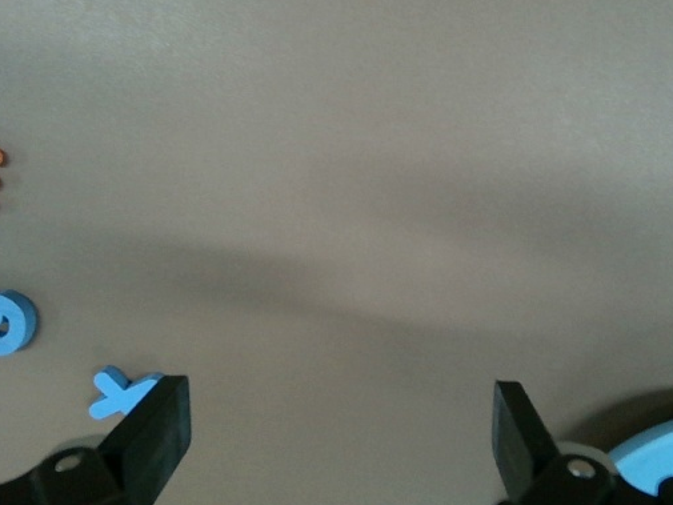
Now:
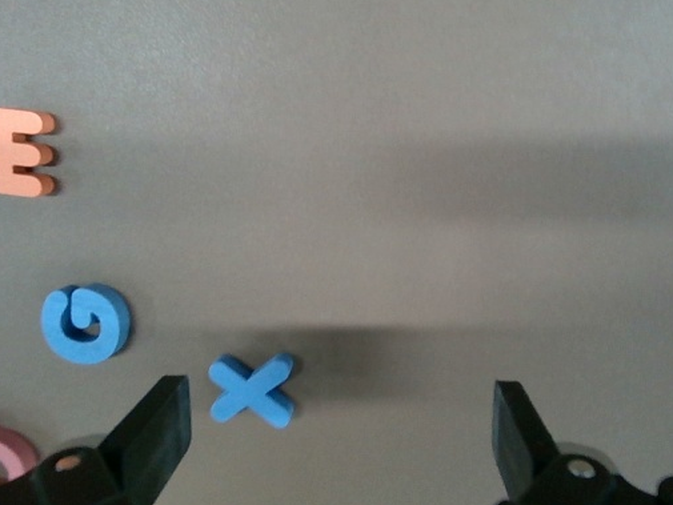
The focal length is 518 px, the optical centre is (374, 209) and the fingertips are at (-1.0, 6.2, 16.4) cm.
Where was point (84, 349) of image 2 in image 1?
out of view
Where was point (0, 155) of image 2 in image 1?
out of view
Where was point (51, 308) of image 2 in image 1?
out of view
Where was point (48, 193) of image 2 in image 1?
out of view
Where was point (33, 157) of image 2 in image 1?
out of view
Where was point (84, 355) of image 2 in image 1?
out of view
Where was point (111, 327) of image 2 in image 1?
[18, 328]
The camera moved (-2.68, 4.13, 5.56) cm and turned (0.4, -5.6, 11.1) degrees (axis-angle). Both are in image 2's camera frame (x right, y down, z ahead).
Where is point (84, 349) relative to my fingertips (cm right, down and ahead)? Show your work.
Same point in image 1: out of view, so can't triangulate
Depth ≈ 20.0 cm
Right of the camera = (x - centre x) × depth / focal length = (84 - 374) × 20.0 / 518 = -11.2 cm
Down from the camera = (y - centre y) × depth / focal length = (349 - 209) × 20.0 / 518 = 5.4 cm
From the fingertips = (right, down, depth) - fingertips = (-11.2, 5.4, 20.0) - (-1.0, 6.2, 16.4) = (-10.2, -0.8, 3.6) cm
Would the fingertips close on that exact spot? no
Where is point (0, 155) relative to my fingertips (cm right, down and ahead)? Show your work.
Same point in image 1: out of view, so can't triangulate
Depth ≈ 18.7 cm
Right of the camera ≈ -13.7 cm
Down from the camera ≈ -2.0 cm
From the fingertips = (right, down, depth) - fingertips = (-13.7, -2.0, 18.7) - (-1.0, 6.2, 16.4) = (-12.7, -8.2, 2.3) cm
Would the fingertips close on that exact spot? no
